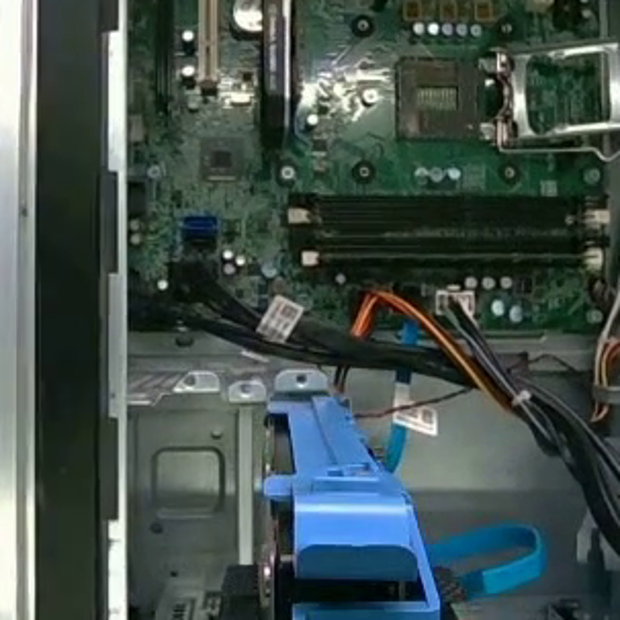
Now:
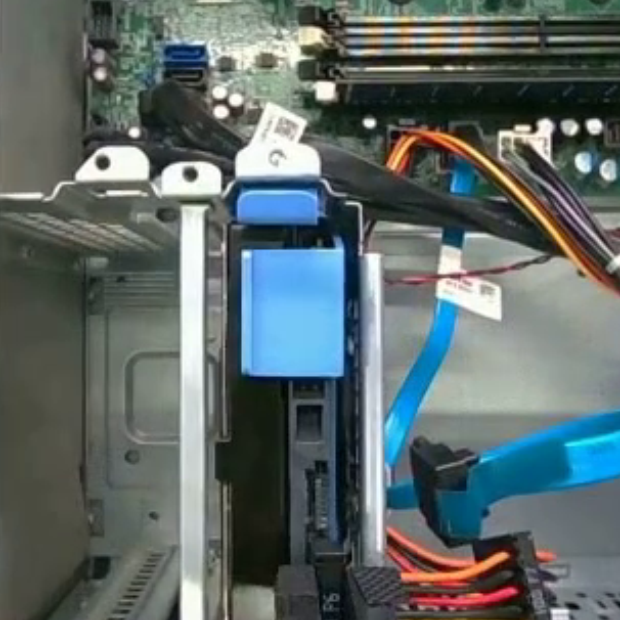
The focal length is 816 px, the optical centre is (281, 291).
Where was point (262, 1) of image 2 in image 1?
[259, 179]
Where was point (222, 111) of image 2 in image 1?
[229, 268]
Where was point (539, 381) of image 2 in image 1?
[465, 465]
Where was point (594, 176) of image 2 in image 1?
[505, 318]
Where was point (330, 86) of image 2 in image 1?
[313, 255]
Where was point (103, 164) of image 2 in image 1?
[188, 379]
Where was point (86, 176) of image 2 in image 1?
[179, 390]
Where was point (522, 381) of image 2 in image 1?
[452, 465]
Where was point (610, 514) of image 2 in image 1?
hidden
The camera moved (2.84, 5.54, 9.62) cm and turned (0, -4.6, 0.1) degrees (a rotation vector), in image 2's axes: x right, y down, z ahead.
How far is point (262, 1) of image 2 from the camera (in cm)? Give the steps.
In image 1: (259, 179)
Lens distortion: small
Without the rotation = (259, 179) rotated by (0, 4.6, -0.1) degrees = (324, 179)
Disparity in y = 179 - 1 = 178 px
Pixels from centre = 179 - 291 = -112 px
Depth = (focal length * move down - pixels from centre * move ahead) / disparity = (816 * 5.54 - (-112) * 9.62) / 178 = (4520.64 - (-1077.44)) / 178 = 5598.08 / 178 = 31.4 cm
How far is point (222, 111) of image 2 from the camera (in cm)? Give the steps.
In image 1: (229, 268)
Lens distortion: small
Without the rotation = (229, 268) rotated by (0, 4.6, -0.1) degrees = (295, 268)
Disparity in y = 268 - 111 = 157 px
Pixels from centre = 268 - 291 = -23 px
Depth = (focal length * move down - pixels from centre * move ahead) / disparity = (816 * 5.54 - (-23) * 9.62) / 157 = (4520.64 - (-221.26)) / 157 = 4741.9 / 157 = 30.2 cm
